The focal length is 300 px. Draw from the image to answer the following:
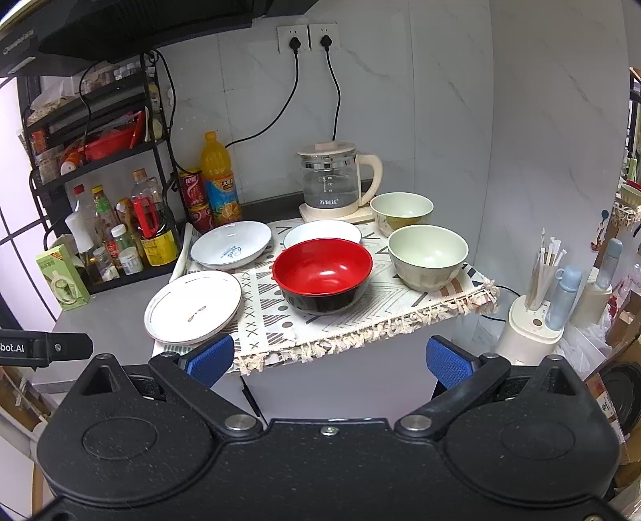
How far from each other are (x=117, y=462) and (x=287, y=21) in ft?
3.022

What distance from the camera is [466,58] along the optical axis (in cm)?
81.3

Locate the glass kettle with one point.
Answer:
[331,182]

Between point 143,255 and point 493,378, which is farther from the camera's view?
point 143,255

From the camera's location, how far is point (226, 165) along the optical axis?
0.720 m

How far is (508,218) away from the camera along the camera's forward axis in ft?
3.517

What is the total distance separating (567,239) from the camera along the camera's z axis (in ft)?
2.610

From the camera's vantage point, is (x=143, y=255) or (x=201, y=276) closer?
(x=201, y=276)

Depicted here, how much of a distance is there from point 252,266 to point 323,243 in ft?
0.615

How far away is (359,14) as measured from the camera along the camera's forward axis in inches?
25.76

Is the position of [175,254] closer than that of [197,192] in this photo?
Yes

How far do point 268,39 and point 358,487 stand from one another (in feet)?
2.951

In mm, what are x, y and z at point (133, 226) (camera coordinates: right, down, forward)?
(-499, -97, 639)

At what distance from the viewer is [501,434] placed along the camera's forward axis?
1.82 inches

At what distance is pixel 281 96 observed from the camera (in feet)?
2.419

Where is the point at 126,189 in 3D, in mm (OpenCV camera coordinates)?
(-586, -218, 699)

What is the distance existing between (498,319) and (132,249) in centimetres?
132.4

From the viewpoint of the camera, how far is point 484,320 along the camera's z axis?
43.85 inches
